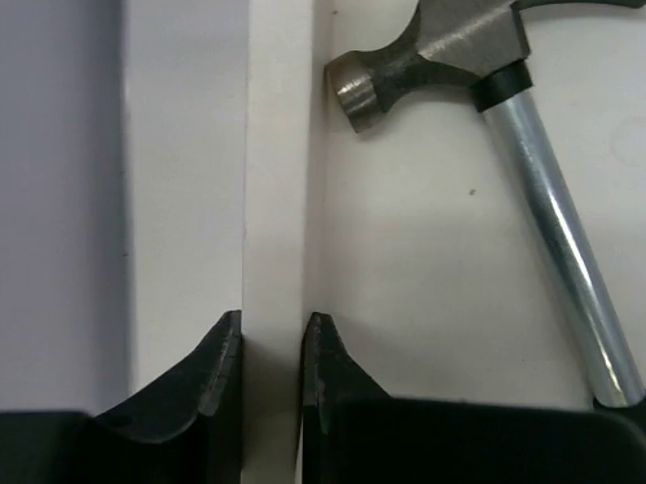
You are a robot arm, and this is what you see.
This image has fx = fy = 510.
| the hammer at (x=465, y=38) side relative to gripper (left/right) | right |
| forward distance from fingertips along the gripper's pointing direction to the hammer at (x=465, y=38) | 4cm |
